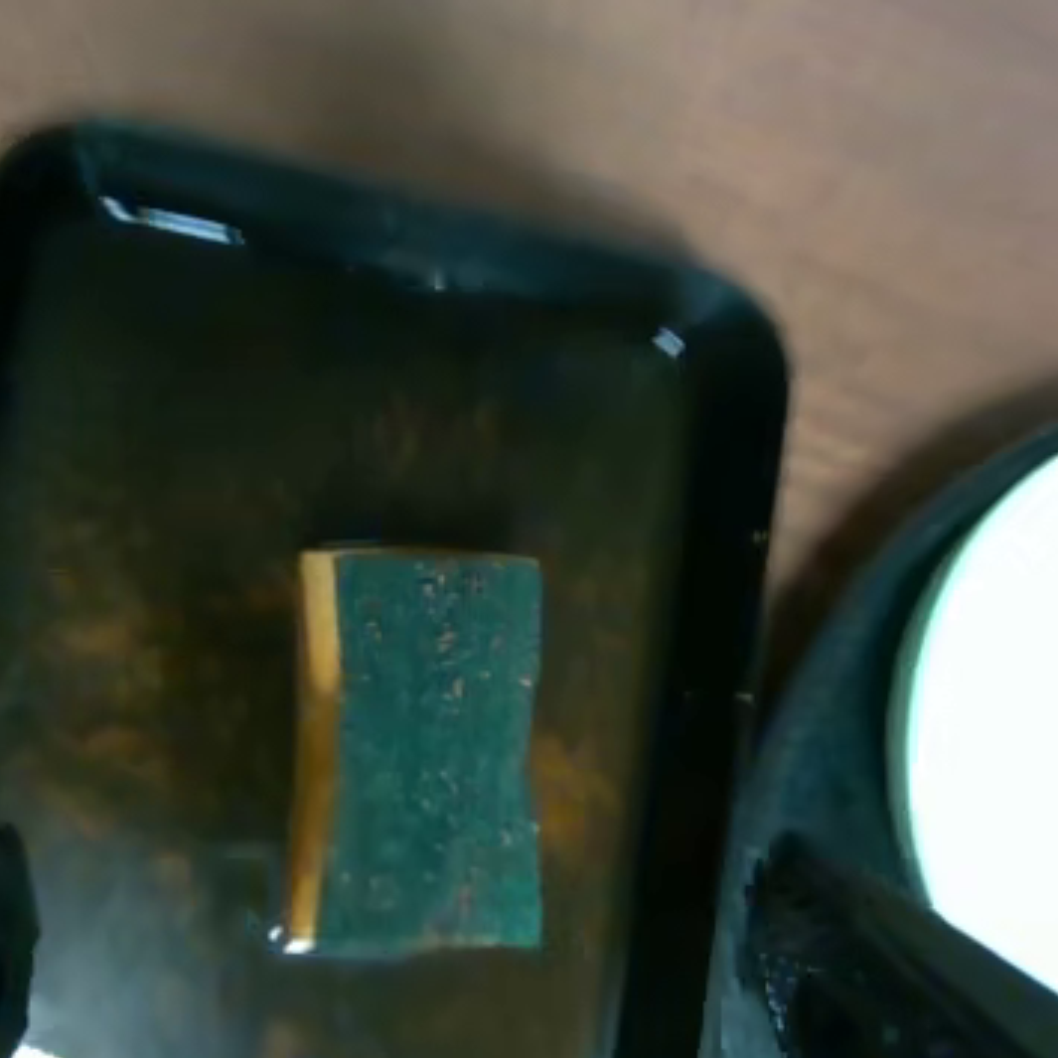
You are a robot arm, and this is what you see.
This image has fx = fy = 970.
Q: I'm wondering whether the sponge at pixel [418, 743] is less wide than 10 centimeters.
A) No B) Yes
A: B) Yes
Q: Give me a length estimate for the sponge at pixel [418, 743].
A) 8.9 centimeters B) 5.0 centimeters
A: A) 8.9 centimeters
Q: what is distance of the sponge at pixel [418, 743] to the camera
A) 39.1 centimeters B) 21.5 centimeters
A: B) 21.5 centimeters
